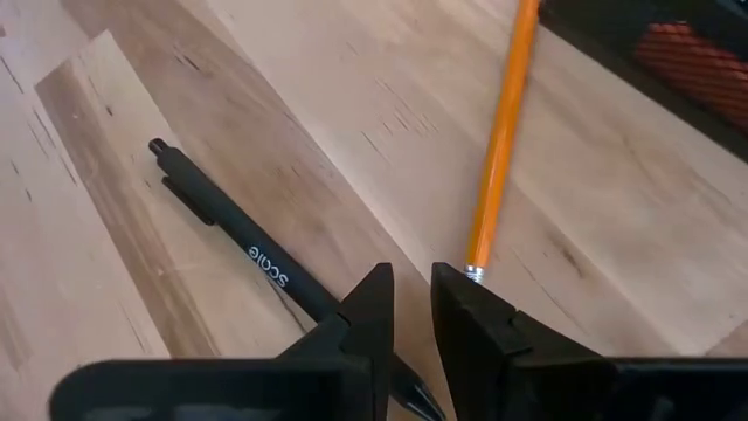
Question: When the black pen near (260, 249) and the orange pencil near (503, 130) are slid together sideways, which edge of the black pen near (260, 249) makes contact, left or right?
Answer: Right

Question: If you cut the photo vertically between the orange pencil near (503, 130) and the black pen near (260, 249), would the black pen near (260, 249) be on the right-hand piece?
Answer: No

Question: Looking from the bottom of the picture upward, is the orange pencil near (503, 130) seen earlier than the black pen near (260, 249)?
Answer: No

